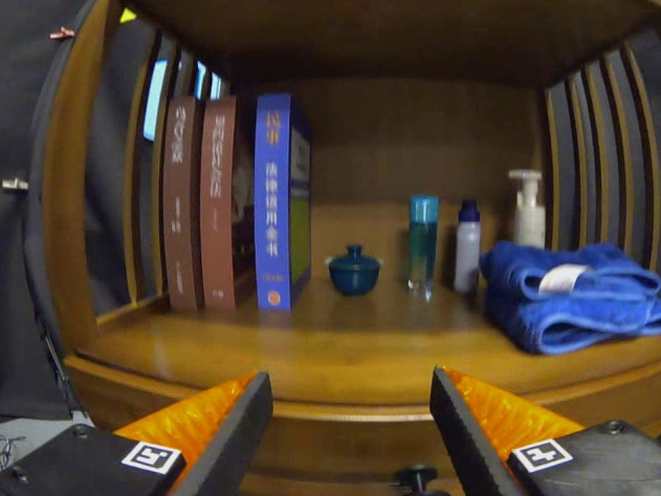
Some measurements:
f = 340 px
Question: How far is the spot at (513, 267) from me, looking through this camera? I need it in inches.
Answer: 10.3

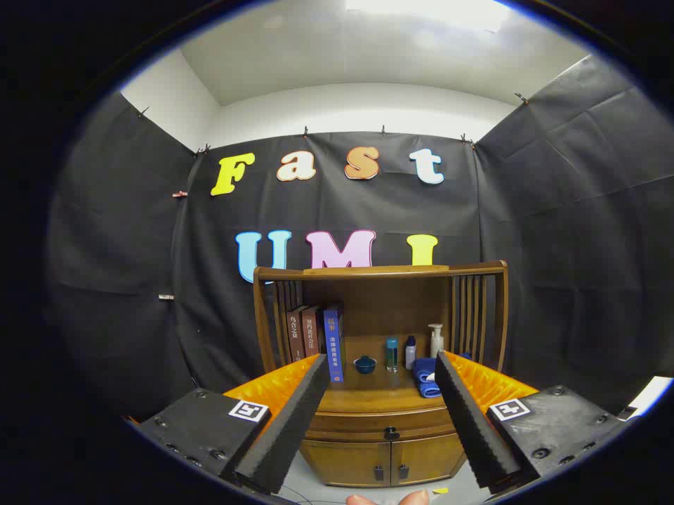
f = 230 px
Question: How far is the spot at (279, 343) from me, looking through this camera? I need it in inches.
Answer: 20.5

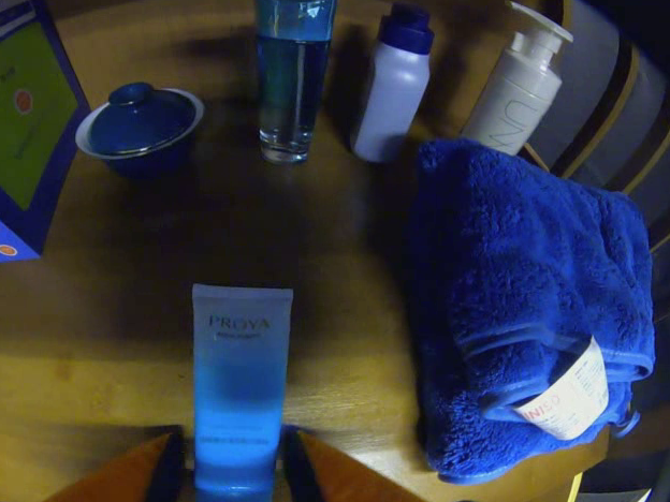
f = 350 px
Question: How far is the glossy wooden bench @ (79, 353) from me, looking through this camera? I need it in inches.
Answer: 5.3

